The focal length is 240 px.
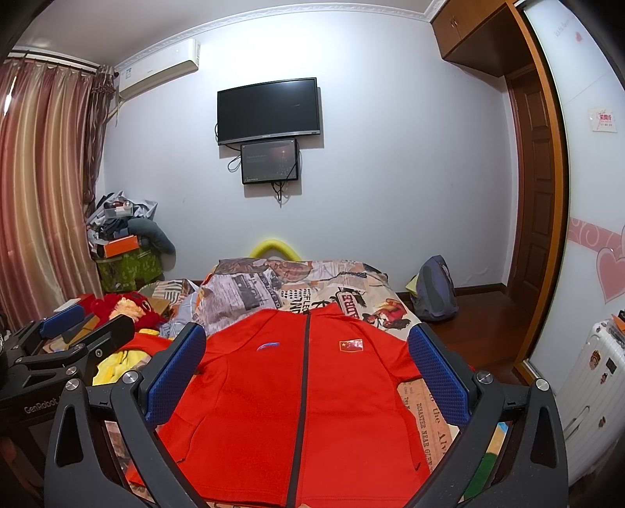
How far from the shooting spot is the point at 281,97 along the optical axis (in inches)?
54.28

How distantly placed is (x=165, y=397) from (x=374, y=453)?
1.108ft

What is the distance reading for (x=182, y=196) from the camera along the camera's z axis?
5.557ft

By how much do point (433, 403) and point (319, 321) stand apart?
384 mm

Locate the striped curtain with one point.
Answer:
(43, 187)

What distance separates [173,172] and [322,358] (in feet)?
5.97

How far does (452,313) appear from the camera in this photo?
1.43 metres

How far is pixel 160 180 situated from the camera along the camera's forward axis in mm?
1661

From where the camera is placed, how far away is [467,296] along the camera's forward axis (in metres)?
1.74

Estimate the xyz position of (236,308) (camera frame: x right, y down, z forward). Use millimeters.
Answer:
(-237, 176, 802)

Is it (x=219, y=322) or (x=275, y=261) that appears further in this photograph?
(x=275, y=261)

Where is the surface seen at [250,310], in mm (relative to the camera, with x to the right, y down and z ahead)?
(-190, 182, 818)

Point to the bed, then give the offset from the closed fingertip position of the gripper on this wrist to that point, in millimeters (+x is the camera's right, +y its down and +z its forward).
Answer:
(351, 301), offset (161, 110, 676)

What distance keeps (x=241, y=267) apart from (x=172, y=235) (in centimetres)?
120.9

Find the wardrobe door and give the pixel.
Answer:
[586,195]

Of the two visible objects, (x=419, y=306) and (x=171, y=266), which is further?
(x=171, y=266)

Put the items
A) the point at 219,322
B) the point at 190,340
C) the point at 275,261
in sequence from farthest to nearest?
the point at 275,261, the point at 219,322, the point at 190,340

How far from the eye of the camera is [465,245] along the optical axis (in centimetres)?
166.2

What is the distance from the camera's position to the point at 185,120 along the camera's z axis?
59.49 inches

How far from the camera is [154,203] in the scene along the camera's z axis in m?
1.71
